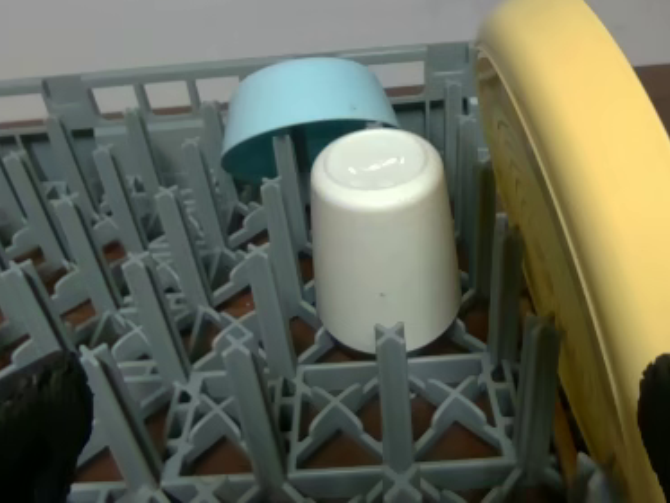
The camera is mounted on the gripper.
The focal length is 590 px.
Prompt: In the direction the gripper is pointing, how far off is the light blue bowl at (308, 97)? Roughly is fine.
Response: Roughly 25 centimetres ahead of the tips.

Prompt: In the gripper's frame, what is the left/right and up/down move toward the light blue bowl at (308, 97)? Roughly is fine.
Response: Move 3 centimetres to the left and 3 centimetres down.

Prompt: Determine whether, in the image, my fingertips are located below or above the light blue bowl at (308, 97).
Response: In the image, the fingertips are below the light blue bowl at (308, 97).

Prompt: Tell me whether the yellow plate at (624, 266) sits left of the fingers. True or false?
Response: False

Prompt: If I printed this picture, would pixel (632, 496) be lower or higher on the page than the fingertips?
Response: In the picture, pixel (632, 496) appears lower than the fingertips.

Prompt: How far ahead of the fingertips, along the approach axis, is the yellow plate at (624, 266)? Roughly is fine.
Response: Around 3 centimetres to go.

